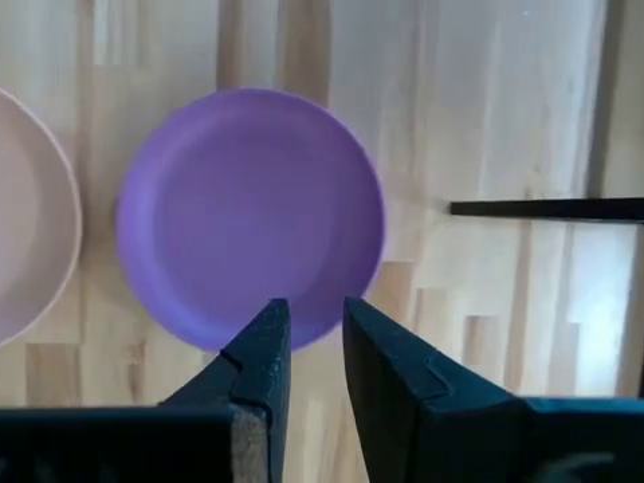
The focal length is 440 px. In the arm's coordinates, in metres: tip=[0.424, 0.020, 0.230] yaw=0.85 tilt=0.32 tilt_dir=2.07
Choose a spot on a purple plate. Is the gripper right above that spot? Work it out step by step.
Purple plate: pixel (251, 213)
Spot straight below the gripper: (256, 249)
Offset right in the picture ≈ -0.005 m
Offset up in the picture ≈ 0.028 m
Picture right, in the arm's axes = (cos(yaw), sin(yaw)) = (cos(0.85), sin(0.85)) = (0.660, 0.751)
Picture up, in the arm's axes = (-sin(yaw), cos(yaw)) = (-0.751, 0.660)
Move = offset right · picture right + offset up · picture up = -0.005 · (0.660, 0.751) + 0.028 · (-0.751, 0.660) = (-0.024, 0.015) m
New position = tip + move = (0.424, 0.020) + (-0.024, 0.015) = (0.400, 0.035) m
Length of the move = √((-0.024)² + 0.015²) = 0.028 m
Lined up (within 0.02 m)? 0.028 ≥ 0.02, so no
